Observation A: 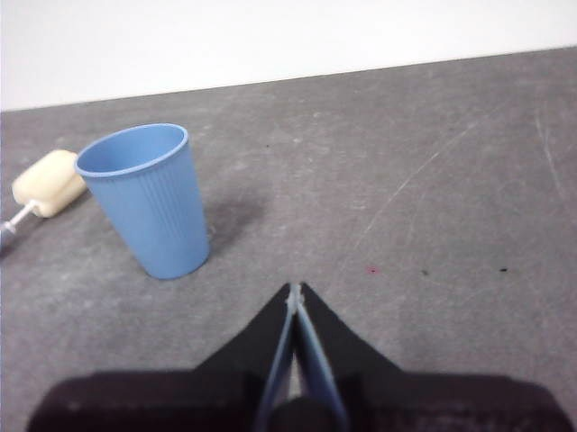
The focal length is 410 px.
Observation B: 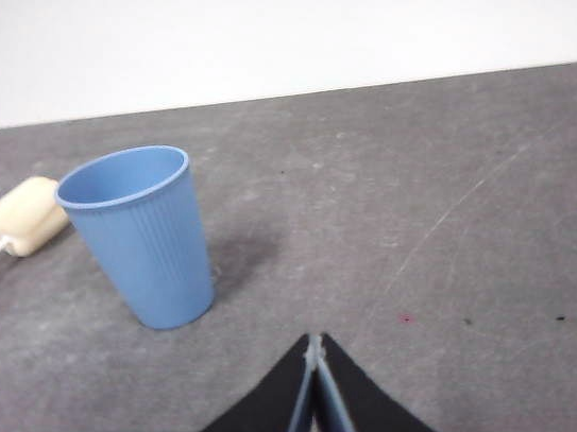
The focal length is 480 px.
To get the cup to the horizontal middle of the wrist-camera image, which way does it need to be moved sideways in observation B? Right.
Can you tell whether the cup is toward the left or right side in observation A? Left.
